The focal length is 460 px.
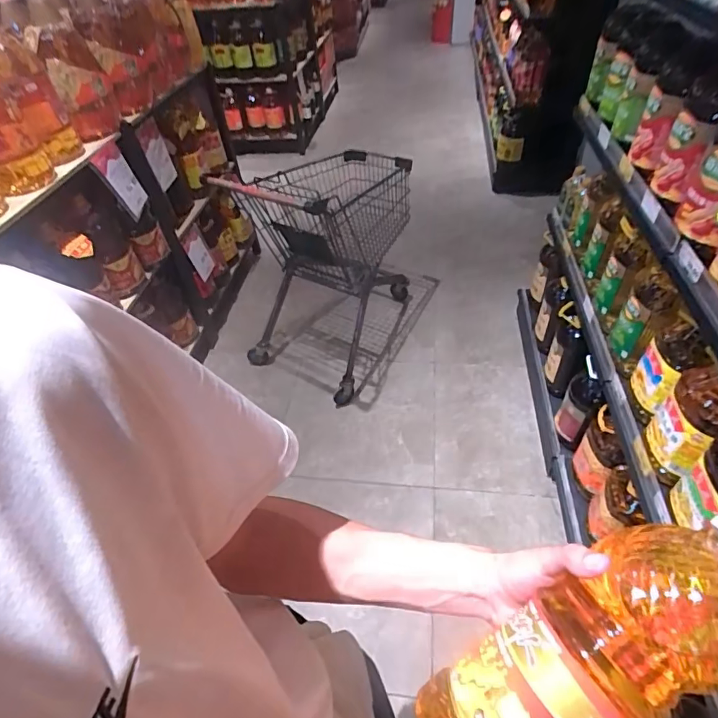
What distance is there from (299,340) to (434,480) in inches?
34.54

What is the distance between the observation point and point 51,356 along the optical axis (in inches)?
6.64

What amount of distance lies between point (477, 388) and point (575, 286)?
561 millimetres

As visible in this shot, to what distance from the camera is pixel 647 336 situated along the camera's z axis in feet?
3.435

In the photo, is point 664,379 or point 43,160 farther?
point 43,160

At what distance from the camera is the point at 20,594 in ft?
0.486

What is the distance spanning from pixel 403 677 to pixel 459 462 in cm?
66.2

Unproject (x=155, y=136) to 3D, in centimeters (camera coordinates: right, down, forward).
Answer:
(-66.1, -72.2, 148.3)

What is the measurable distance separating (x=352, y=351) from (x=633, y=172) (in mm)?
1076

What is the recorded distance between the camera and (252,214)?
5.195ft

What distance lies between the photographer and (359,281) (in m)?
1.722

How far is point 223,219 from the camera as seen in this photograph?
6.622ft

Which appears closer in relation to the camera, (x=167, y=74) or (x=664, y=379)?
(x=664, y=379)

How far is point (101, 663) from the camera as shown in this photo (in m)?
0.163

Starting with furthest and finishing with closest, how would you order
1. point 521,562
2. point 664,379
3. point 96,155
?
point 96,155
point 664,379
point 521,562

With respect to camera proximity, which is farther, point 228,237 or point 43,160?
point 228,237

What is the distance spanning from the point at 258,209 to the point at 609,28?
111.2 cm

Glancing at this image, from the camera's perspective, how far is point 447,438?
1677 mm

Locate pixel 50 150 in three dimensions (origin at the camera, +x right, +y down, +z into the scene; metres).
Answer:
(-0.792, -0.534, 1.172)

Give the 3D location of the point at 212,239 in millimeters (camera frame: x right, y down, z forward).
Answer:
(-649, -528, 2022)

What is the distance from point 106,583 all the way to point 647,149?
1.238 meters

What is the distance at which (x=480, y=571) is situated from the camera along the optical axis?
1.284 ft

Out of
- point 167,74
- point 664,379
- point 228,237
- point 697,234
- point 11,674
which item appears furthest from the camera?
point 228,237
